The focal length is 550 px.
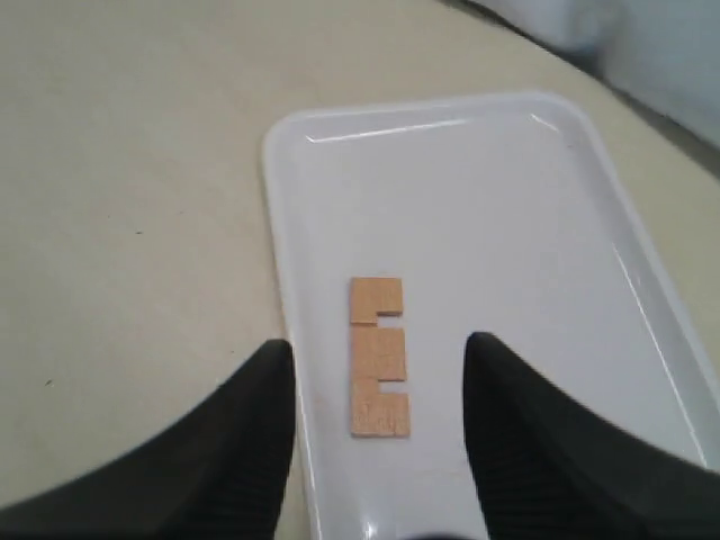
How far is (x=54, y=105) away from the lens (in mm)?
322

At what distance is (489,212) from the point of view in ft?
1.008

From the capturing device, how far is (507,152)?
0.329 meters

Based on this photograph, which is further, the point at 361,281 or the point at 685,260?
the point at 685,260

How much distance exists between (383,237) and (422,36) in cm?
16.5

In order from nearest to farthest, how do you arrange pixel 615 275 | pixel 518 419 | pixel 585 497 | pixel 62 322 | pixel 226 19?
pixel 585 497
pixel 518 419
pixel 62 322
pixel 615 275
pixel 226 19

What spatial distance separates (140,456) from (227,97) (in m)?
0.294

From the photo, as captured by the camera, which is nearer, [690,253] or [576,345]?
[576,345]

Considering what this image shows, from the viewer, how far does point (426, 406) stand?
254 millimetres

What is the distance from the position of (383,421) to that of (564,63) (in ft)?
0.890

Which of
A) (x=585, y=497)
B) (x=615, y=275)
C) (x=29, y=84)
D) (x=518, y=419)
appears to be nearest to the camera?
(x=585, y=497)

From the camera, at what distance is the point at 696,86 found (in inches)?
12.73

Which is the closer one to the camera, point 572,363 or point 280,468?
point 280,468

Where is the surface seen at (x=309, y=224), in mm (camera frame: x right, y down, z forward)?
(-26, -12, 294)

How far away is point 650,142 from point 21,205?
361 millimetres

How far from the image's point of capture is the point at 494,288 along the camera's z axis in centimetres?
28.5

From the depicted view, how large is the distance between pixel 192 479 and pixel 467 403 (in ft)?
0.214

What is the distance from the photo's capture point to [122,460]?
2.82 inches

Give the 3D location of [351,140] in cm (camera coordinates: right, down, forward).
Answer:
(-0.4, -6.3, 32.4)

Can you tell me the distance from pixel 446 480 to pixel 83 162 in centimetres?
24.6

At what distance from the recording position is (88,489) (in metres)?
0.063

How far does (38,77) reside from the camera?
13.06 inches

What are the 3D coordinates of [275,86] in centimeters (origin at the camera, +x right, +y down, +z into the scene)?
(-5.2, -10.0, 34.5)
